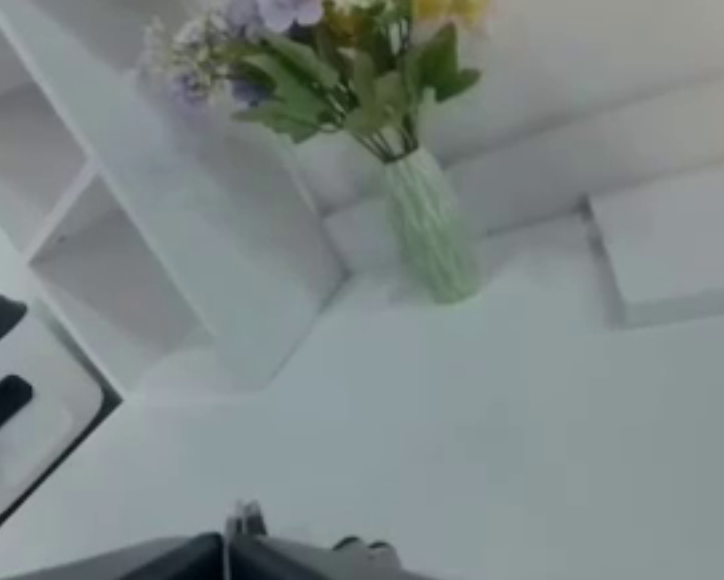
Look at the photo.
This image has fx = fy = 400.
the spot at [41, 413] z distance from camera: 0.647 m.
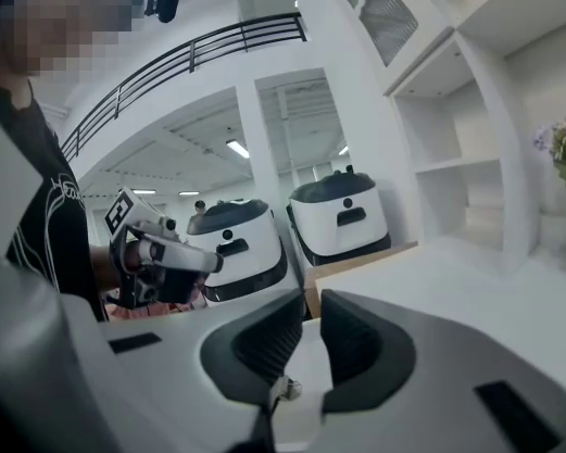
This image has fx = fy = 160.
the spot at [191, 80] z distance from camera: 1.371 m.
